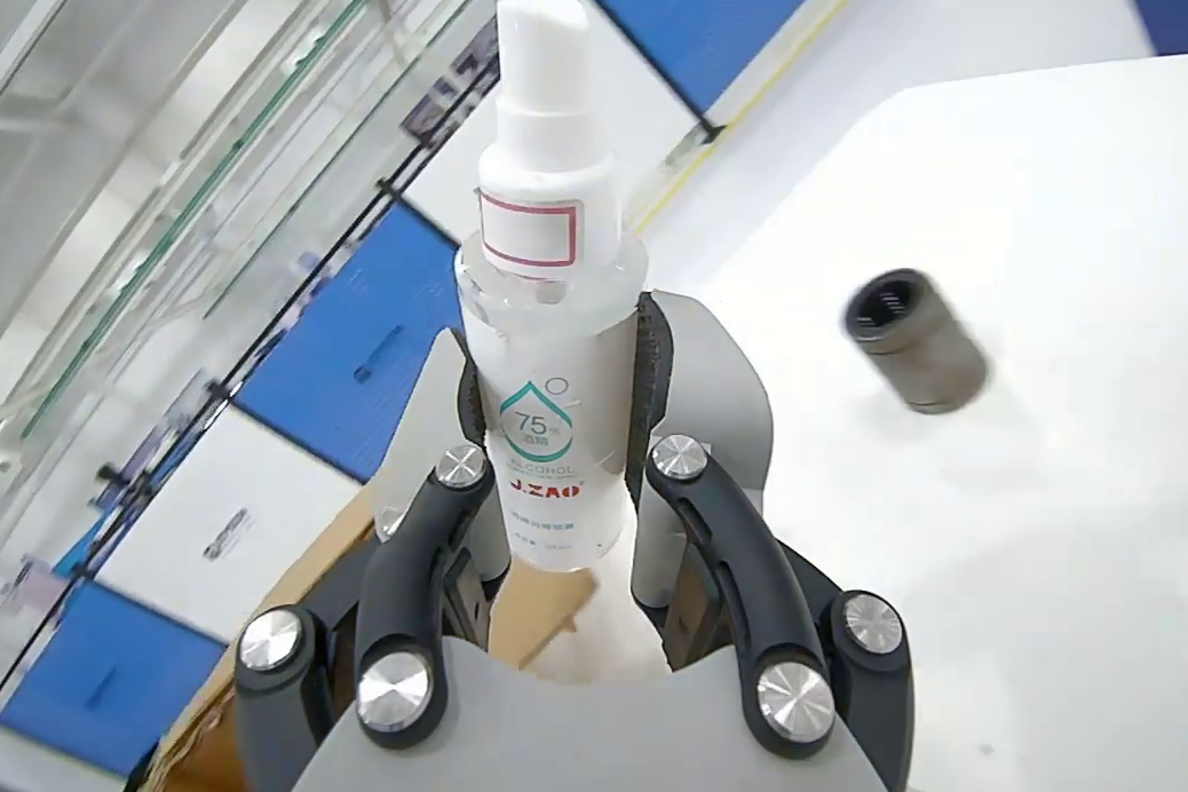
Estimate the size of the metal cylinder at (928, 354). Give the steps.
Real size ≈ 8.5 cm
Endpoints: (869, 283), (967, 401)
Apparent size = √((967 - 869)² + (401 - 283)²) = 153 px
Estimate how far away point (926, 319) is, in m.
0.277
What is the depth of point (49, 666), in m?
2.884
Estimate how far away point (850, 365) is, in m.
0.381
